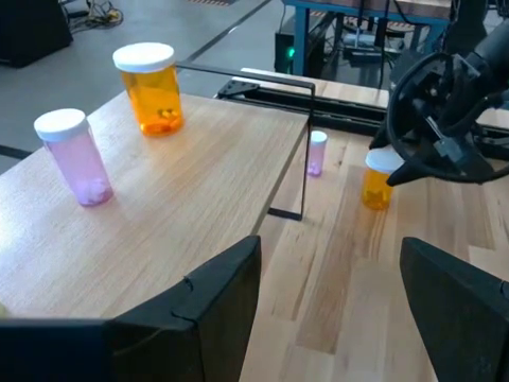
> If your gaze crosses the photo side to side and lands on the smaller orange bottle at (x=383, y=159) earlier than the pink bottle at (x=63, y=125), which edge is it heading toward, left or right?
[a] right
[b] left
b
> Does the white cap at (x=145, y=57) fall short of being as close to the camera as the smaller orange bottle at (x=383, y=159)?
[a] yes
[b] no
b
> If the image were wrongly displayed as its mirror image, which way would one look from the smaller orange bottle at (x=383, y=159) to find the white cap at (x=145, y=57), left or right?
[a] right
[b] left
a
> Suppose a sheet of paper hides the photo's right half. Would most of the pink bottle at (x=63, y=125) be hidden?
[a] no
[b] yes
a
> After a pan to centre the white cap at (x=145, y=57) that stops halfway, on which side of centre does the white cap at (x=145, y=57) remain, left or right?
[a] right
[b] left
b
